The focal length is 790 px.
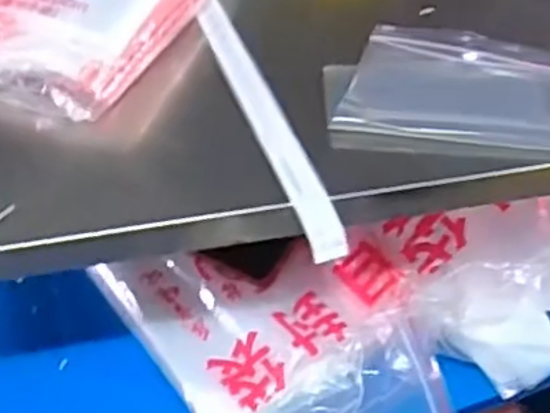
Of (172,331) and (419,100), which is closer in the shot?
(419,100)

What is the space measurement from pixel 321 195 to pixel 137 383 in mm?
242

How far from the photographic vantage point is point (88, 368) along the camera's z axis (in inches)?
25.53

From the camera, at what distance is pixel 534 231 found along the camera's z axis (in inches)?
27.65

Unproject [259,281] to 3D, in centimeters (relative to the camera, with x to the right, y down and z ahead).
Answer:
(-1.3, 6.4, 66.4)

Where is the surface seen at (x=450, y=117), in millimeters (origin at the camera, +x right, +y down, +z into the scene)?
(122, -62, 566)

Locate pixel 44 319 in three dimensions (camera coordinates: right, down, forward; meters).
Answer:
(-0.204, 0.099, 0.688)

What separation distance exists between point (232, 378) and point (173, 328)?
0.070 m

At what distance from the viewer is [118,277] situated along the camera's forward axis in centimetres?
67.0

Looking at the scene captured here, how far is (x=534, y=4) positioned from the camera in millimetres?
662

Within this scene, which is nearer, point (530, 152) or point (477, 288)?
point (530, 152)

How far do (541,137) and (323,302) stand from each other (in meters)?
0.208

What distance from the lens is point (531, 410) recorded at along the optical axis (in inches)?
32.05

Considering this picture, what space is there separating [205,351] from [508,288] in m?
0.236

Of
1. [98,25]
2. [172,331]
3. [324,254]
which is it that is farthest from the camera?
[172,331]

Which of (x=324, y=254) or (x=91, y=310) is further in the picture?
(x=91, y=310)

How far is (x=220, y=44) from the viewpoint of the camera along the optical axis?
630 millimetres

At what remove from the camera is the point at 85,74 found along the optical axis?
56.8 centimetres

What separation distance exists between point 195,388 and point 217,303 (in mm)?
78

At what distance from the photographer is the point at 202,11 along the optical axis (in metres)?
0.652

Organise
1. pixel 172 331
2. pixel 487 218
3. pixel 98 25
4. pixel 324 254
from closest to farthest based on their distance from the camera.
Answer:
pixel 324 254, pixel 98 25, pixel 172 331, pixel 487 218

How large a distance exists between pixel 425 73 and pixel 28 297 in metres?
0.390

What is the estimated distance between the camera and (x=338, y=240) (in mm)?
500
